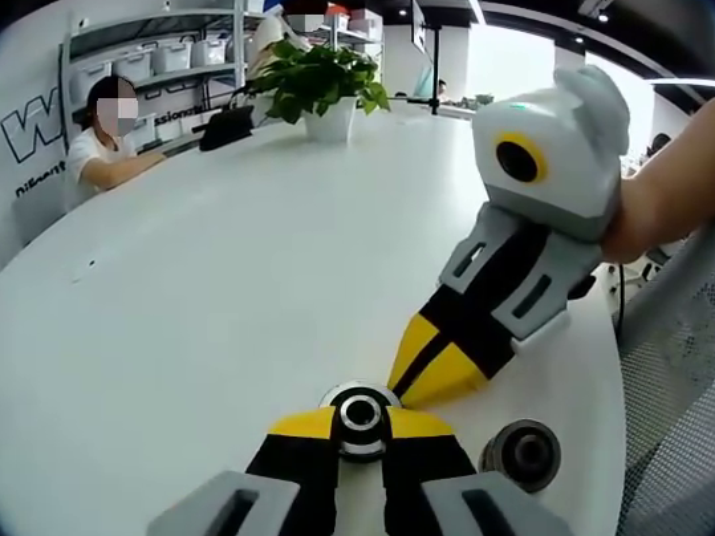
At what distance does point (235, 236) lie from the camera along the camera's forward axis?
0.29 metres

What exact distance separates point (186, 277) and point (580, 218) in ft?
0.99

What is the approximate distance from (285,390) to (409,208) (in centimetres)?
26.5

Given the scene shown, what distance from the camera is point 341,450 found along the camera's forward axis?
10.8 centimetres

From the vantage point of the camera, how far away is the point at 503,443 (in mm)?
101

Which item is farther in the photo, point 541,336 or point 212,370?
point 212,370

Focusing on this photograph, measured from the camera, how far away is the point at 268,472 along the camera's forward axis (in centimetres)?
6.1

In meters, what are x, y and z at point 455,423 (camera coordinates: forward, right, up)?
(0.129, 0.053, -0.085)

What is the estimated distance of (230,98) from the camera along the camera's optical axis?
2.30 meters

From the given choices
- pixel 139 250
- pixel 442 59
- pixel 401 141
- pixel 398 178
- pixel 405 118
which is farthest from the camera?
pixel 442 59

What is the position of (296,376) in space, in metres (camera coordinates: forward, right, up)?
(0.157, -0.037, -0.064)

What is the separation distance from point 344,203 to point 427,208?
4.23 inches

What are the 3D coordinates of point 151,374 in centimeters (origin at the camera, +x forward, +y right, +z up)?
(14.8, -14.6, -7.2)

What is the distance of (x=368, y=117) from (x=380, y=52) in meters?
3.72

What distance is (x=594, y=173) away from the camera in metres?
0.08

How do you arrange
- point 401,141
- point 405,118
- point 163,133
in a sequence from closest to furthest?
point 401,141, point 405,118, point 163,133

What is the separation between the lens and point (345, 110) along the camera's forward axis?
26.15 inches

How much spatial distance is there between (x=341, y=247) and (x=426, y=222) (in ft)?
0.36

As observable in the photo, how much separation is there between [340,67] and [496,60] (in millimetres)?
5057

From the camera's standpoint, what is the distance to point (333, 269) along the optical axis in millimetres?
242

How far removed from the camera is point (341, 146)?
651 mm

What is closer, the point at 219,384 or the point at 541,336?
the point at 541,336

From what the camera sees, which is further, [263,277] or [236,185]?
[236,185]
